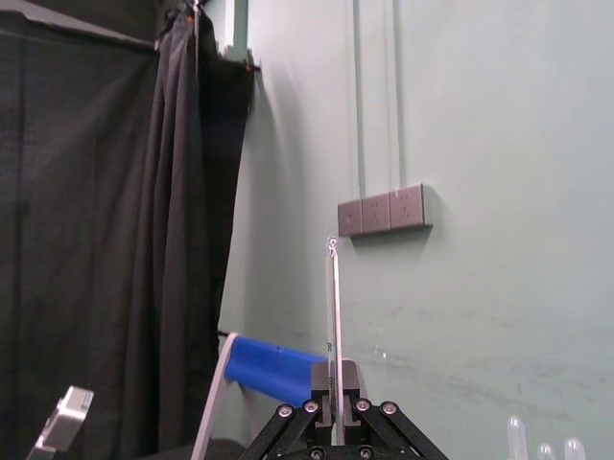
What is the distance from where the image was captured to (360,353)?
0.95m

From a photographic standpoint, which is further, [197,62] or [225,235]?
[225,235]

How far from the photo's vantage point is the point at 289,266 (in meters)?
1.21

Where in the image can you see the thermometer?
(331,306)

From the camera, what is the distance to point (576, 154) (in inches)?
23.94

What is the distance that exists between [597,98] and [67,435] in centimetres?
83.0

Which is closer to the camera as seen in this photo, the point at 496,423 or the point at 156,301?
the point at 496,423

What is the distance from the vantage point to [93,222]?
1166 mm

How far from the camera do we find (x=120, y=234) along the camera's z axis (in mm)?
1185

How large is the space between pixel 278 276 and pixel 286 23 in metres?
0.89

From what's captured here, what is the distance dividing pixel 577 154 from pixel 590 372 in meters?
0.34

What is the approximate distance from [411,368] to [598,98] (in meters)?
0.61

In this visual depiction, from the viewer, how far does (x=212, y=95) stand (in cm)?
136.2

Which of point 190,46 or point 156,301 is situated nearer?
point 156,301

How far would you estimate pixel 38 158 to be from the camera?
1117mm

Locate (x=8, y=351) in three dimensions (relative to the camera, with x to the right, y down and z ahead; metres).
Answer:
(-0.841, 0.320, 1.040)

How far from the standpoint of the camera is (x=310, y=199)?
1.15 m

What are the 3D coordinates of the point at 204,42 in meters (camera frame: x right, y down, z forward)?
(-0.329, -0.603, 1.167)
